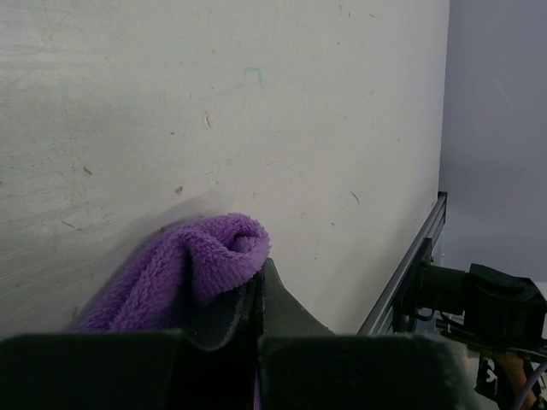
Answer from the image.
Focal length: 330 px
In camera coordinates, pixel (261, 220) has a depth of 17 centimetres.
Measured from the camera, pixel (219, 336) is 7 centimetres away.
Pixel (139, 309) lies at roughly 9 centimetres from the camera.
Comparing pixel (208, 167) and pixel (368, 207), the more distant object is pixel (368, 207).
